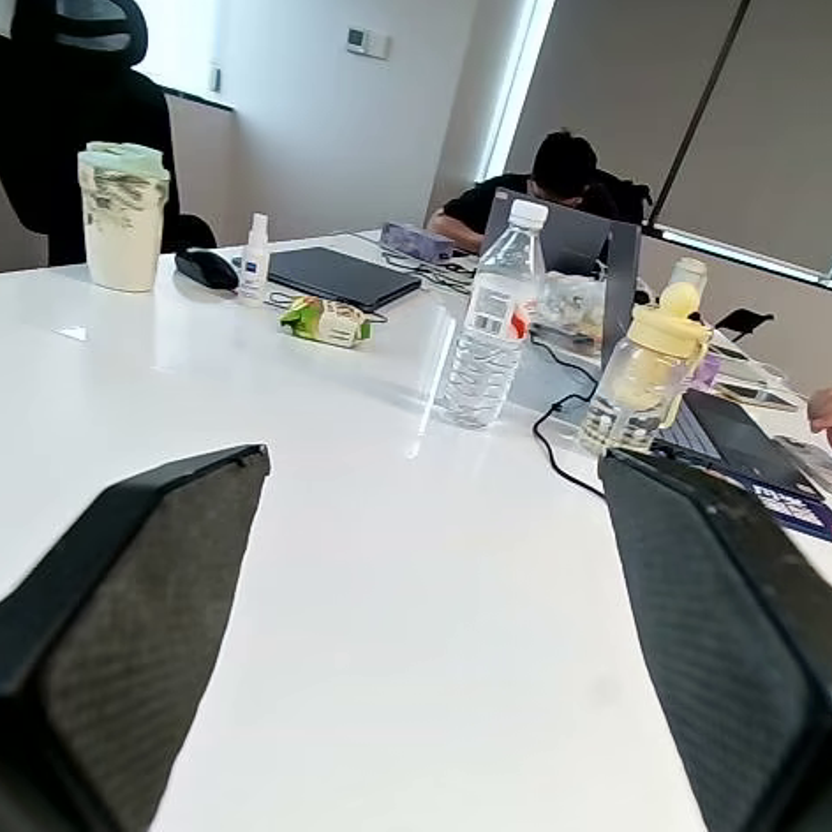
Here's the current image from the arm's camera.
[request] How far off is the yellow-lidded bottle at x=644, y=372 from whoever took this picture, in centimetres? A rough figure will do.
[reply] 61 centimetres
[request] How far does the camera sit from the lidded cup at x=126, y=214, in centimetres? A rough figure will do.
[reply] 66 centimetres
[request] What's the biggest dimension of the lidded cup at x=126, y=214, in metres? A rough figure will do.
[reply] 0.17 metres
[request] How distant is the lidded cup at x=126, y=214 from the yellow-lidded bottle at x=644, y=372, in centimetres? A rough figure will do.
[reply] 66 centimetres
